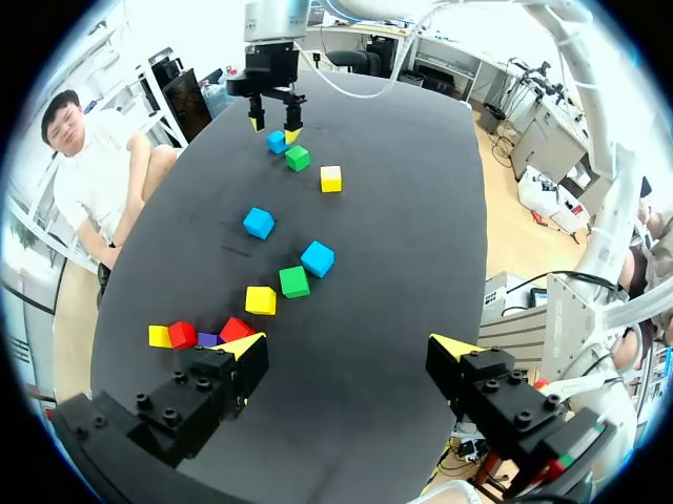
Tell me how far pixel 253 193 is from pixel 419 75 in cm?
242.4

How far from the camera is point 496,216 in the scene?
49.52 inches

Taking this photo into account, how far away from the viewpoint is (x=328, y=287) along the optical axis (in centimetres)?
28.4

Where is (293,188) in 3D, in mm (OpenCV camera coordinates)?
(-86, -112, 344)

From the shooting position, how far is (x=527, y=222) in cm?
126.8

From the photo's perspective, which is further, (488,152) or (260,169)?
(488,152)

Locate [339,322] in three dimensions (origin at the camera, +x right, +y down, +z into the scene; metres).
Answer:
(-0.009, 0.082, 0.267)

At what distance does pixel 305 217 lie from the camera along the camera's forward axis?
323mm

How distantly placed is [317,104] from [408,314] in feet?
1.678

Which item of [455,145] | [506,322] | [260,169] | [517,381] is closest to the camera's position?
[517,381]

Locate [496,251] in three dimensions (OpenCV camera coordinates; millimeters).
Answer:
(939, -33, 1156)

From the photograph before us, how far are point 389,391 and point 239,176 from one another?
419mm

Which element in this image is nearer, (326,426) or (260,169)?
(326,426)

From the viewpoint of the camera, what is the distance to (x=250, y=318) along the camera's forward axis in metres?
0.264

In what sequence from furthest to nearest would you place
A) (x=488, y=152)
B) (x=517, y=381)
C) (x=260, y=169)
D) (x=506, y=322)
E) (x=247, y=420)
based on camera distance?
(x=488, y=152) → (x=506, y=322) → (x=260, y=169) → (x=247, y=420) → (x=517, y=381)

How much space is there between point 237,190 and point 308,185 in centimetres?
12.9

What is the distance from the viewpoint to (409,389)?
236 mm

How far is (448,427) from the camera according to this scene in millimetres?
210

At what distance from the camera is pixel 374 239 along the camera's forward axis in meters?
0.312

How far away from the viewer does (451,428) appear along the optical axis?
209mm

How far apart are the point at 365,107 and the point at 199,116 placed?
1.900 meters

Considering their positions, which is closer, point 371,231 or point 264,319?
point 264,319

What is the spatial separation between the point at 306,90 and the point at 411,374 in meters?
0.691
